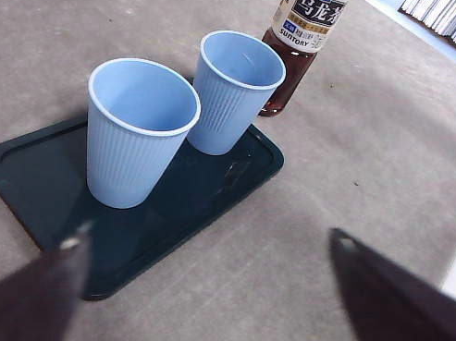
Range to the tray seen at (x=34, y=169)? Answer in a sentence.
In camera coordinates, the tray has a depth of 37.1 cm.
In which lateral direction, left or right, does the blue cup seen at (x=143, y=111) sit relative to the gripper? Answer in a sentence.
From the hand's current position, the blue cup seen at (x=143, y=111) is to the left.
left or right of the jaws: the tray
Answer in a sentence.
The side of the gripper that the tray is on is the left.
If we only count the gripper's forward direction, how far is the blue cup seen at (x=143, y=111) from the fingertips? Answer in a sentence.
Along where the gripper points, the separation between its tips and the blue cup seen at (x=143, y=111) is 25.3 cm.
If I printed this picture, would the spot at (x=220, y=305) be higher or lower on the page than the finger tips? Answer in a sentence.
In the picture, the spot at (x=220, y=305) appears lower than the finger tips.
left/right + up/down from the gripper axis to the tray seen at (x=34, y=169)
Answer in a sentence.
It's 15.5 cm left and 8.2 cm down in the gripper's frame.
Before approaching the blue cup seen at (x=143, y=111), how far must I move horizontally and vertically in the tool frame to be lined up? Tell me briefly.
You'd move 5.9 cm left and 3.4 cm down.
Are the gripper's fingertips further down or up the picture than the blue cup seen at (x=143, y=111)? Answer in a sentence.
In the picture, the gripper's fingertips appear further down.
